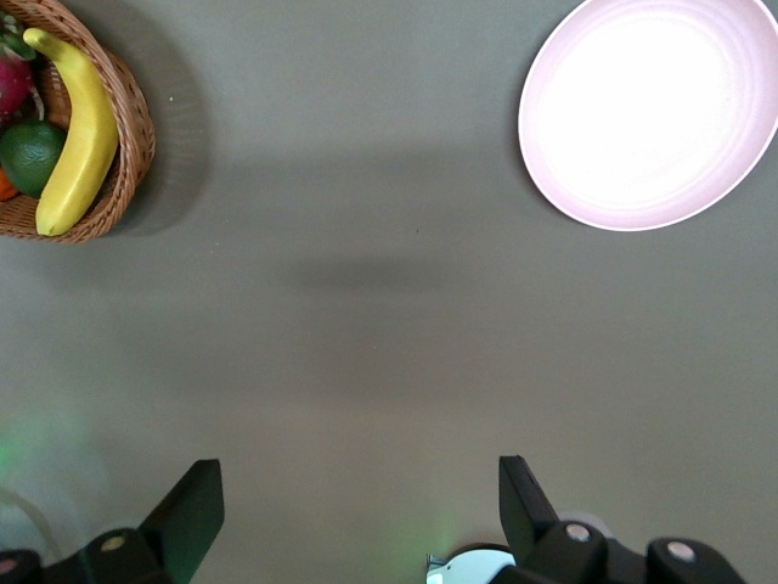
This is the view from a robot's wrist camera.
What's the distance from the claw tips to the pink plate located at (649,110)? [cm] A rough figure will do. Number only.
38
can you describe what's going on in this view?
a grey surface is seen from above, with a wicker basket of fruit in the top left and a round pale pink plate in the top right. two black gripper fingers poke in from the bottom edge, and the space between everything is mostly clear.
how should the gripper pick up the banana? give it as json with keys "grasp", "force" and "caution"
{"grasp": "around the middle, across its narrow side", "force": "gentle", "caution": "lift straight up so it clears the basket rim and doesn't drag the other fruit"}
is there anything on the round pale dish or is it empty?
it's empty
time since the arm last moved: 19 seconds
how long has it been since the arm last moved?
it's been 19 seconds since the arm last moved.
